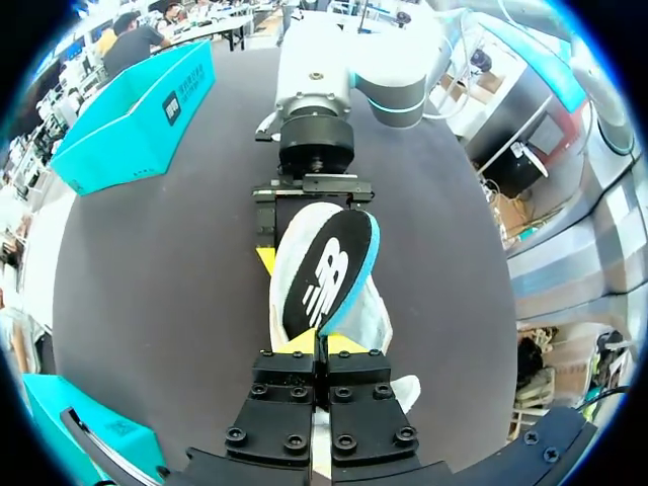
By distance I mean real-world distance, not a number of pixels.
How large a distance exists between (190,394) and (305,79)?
399 millimetres

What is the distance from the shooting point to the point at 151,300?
0.699 feet

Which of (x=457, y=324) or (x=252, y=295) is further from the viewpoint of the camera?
(x=457, y=324)

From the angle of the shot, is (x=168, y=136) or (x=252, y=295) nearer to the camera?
(x=252, y=295)

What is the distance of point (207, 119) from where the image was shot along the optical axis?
0.335 metres

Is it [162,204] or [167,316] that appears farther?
[162,204]

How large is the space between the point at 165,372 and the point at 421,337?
343 millimetres

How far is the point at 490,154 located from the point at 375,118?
1853mm

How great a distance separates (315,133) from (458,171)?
0.384 meters

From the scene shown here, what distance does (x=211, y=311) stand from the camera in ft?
0.739

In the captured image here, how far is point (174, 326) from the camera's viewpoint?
8.24 inches

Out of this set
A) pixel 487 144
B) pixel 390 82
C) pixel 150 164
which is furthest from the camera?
pixel 487 144

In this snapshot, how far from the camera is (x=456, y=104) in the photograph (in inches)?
49.52

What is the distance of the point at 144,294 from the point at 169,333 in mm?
69

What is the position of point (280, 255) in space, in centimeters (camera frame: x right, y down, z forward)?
(-3.3, 0.6, 17.1)

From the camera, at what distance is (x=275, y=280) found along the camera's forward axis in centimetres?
16.1

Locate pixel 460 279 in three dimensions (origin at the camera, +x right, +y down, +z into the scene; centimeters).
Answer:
(21.9, 5.1, 28.8)

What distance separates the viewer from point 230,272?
24.5cm

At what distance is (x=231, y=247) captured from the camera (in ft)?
0.841

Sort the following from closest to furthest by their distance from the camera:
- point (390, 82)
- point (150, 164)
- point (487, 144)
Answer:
1. point (390, 82)
2. point (150, 164)
3. point (487, 144)

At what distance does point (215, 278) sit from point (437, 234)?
33.1 centimetres

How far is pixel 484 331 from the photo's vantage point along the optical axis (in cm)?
26.2

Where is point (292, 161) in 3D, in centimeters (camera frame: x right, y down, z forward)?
(-2.7, -7.9, 18.3)
